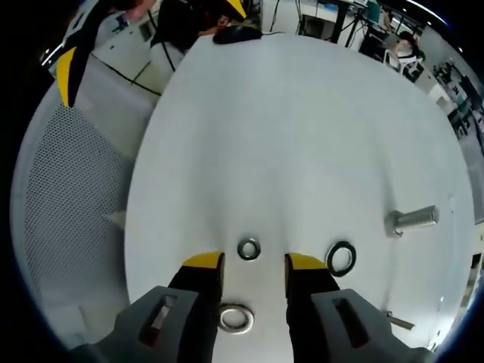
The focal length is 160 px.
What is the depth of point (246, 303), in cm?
10.8
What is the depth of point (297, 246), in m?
0.123
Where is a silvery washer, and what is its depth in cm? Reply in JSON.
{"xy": [234, 318], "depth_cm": 10.3}
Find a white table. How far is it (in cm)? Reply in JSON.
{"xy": [302, 113], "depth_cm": 16.8}
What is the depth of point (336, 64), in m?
0.217
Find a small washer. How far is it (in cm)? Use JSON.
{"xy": [249, 248], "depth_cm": 12.4}
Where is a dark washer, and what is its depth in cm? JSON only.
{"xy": [341, 257], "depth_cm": 11.7}
